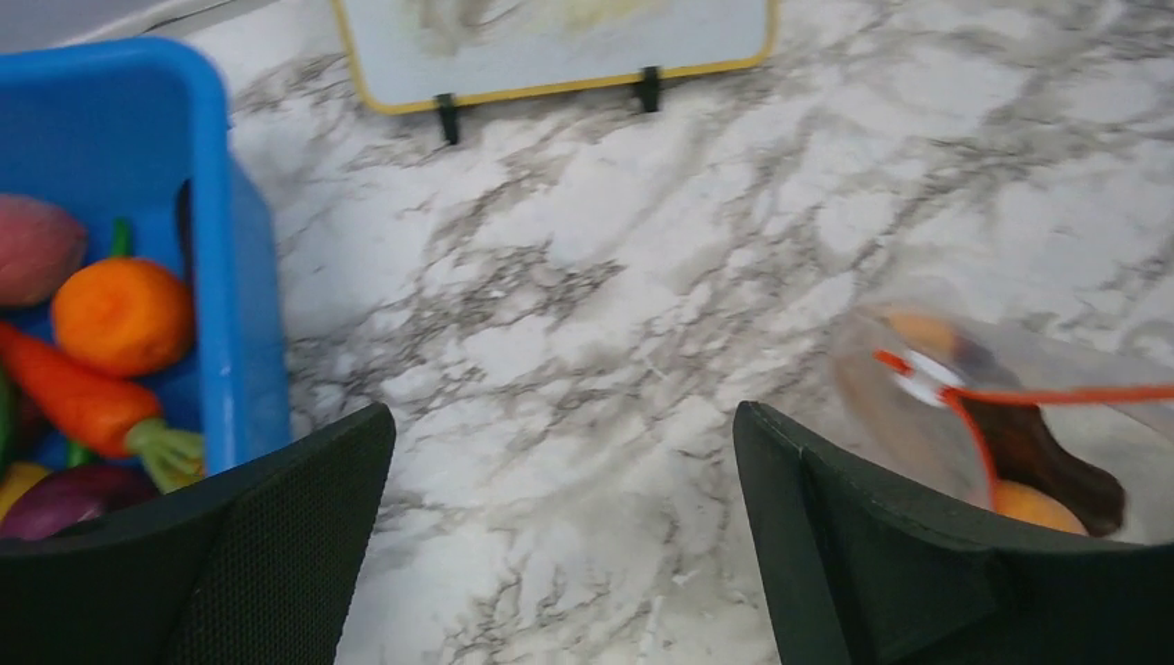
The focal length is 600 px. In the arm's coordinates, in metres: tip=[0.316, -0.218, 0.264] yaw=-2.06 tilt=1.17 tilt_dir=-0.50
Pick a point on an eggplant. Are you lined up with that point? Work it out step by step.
Eggplant: pixel (92, 491)
Spot straight below the gripper: (568, 479)
Error right in the image ~ -0.259 m
Error up in the image ~ -0.010 m
Image right, in the arm's axes = (cos(yaw), sin(yaw)) = (cos(-2.06), sin(-2.06)) = (-0.470, -0.883)
Image up, in the arm's axes = (-sin(yaw), cos(yaw)) = (0.883, -0.470)
Move = error right * image right + error up * image up = -0.259 * (-0.470, -0.883) + (-0.010) * (0.883, -0.470) = (0.113, 0.233) m
Goal = tip + move = (0.316, -0.218) + (0.113, 0.233) = (0.429, 0.015) m
Distance to move = sqrt(0.113**2 + 0.233**2) = 0.259 m
Lined up (within 0.02 m)? 0.259 >= 0.02, so no
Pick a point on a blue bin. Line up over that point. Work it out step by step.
Blue bin: pixel (115, 104)
Spot straight below the gripper: (568, 479)
Error right in the image ~ -0.258 m
Error up in the image ~ 0.200 m
Image right, in the arm's axes = (cos(yaw), sin(yaw)) = (cos(-2.06), sin(-2.06)) = (-0.470, -0.883)
Image up, in the arm's axes = (-sin(yaw), cos(yaw)) = (0.883, -0.470)
Move = error right * image right + error up * image up = -0.258 * (-0.470, -0.883) + 0.200 * (0.883, -0.470) = (0.298, 0.134) m
Goal = tip + move = (0.316, -0.218) + (0.298, 0.134) = (0.614, -0.084) m
Distance to move = sqrt(0.298**2 + 0.134**2) = 0.327 m
Lined up before moving (within 0.02 m)? 0.327 >= 0.02, so no
